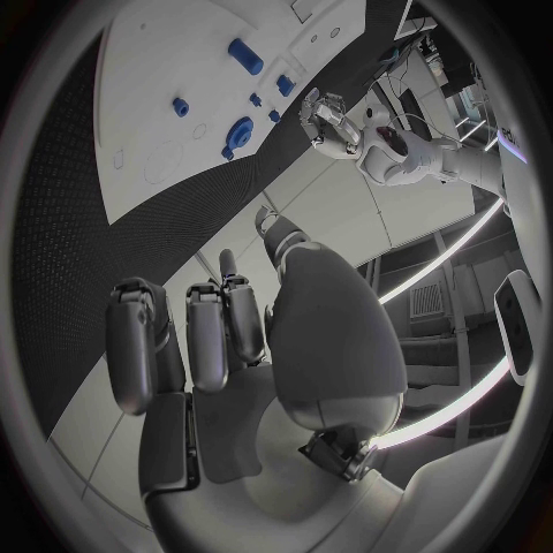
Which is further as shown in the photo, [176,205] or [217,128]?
[176,205]

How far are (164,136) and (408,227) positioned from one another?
1.849 m

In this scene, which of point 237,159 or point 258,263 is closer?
point 237,159

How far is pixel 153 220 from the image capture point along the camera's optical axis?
25.3 centimetres

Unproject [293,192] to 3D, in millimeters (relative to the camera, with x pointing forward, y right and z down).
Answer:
(1584, 231, -717)

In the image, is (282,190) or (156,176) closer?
(156,176)

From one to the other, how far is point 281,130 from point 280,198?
1287mm

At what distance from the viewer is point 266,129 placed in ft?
1.091

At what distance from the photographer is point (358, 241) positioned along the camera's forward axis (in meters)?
1.470

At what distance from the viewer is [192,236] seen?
57.8 centimetres

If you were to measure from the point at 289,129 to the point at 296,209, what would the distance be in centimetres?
120.6

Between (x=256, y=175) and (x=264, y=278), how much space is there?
1.014 metres

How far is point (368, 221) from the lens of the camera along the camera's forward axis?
4.460ft

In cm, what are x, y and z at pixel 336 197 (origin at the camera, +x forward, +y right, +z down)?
(141.2, 65.5, -63.1)

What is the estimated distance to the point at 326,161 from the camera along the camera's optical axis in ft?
4.336

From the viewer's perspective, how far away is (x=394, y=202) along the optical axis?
45.99 inches

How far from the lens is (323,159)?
4.335 ft

